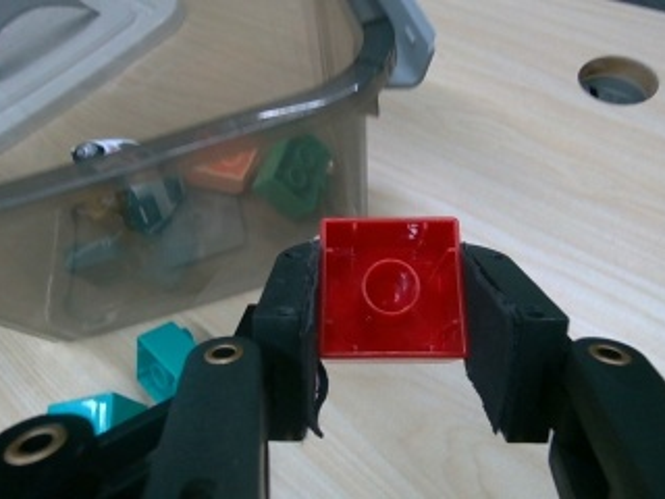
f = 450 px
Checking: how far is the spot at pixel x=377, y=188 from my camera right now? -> ~28.2 cm.
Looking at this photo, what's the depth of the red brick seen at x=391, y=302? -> ~10.4 cm.
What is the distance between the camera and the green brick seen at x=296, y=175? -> ~17.8 cm.
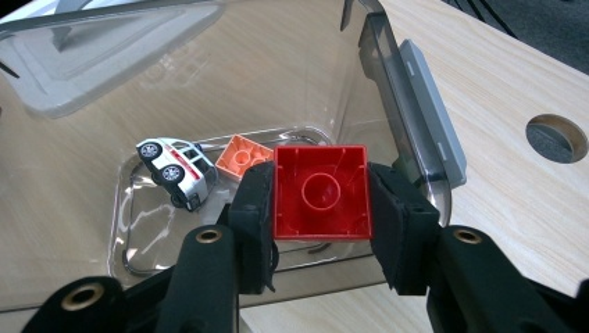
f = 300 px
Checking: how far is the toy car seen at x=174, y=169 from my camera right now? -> ~21.9 cm.
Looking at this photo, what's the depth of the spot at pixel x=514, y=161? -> ~25.7 cm.
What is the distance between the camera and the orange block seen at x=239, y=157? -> ~24.6 cm.
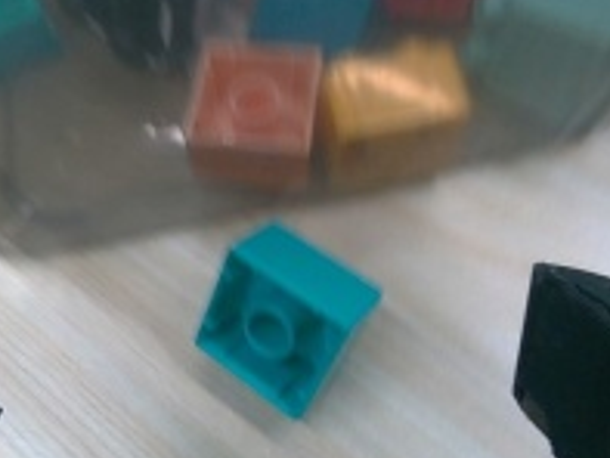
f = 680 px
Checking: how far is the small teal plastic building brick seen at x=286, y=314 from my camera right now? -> ~14.8 cm.
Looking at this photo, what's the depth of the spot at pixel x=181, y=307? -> ~17.9 cm.
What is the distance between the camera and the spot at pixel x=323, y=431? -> ~16.6 cm.
